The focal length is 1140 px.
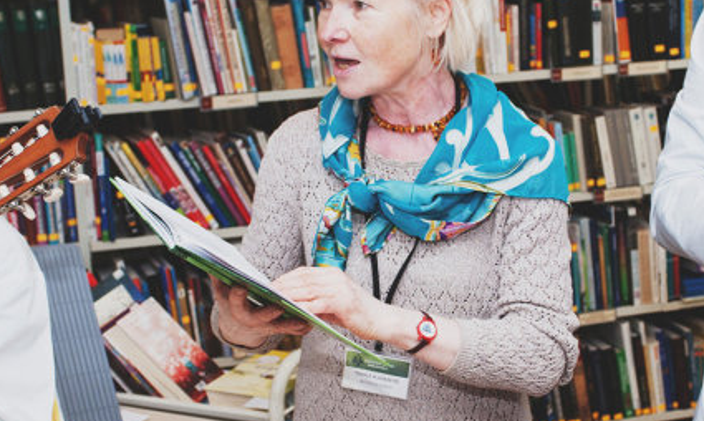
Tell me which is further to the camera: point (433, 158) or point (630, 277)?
point (630, 277)

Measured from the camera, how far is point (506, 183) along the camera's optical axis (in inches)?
60.2

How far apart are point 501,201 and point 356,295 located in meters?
0.27

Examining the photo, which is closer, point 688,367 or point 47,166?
point 47,166

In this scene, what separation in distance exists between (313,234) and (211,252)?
0.38 m

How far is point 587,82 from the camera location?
414 centimetres

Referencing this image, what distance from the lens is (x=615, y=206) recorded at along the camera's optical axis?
13.1 ft

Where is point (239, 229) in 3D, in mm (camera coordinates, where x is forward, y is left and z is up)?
(3619, 356, -59)

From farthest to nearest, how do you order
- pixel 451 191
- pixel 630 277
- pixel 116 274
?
1. pixel 630 277
2. pixel 116 274
3. pixel 451 191

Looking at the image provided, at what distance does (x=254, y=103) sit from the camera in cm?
351

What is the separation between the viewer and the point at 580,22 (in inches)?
148

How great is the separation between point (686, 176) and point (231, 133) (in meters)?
2.07

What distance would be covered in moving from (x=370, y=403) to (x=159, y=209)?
0.45 metres

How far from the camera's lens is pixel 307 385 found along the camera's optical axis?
65.4 inches

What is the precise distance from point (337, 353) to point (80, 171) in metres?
0.44

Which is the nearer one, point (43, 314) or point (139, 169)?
point (43, 314)

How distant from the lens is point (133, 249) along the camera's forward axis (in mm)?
3839

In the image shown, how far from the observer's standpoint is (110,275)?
3508mm

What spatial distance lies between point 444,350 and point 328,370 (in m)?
0.25

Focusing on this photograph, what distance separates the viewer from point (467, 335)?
1.44m

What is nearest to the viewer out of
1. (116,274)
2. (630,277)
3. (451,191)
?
(451,191)

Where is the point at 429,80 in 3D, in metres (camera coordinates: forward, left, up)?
(1.63, -0.11, 0.19)

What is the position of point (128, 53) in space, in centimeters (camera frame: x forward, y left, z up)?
(349, 69, 48)
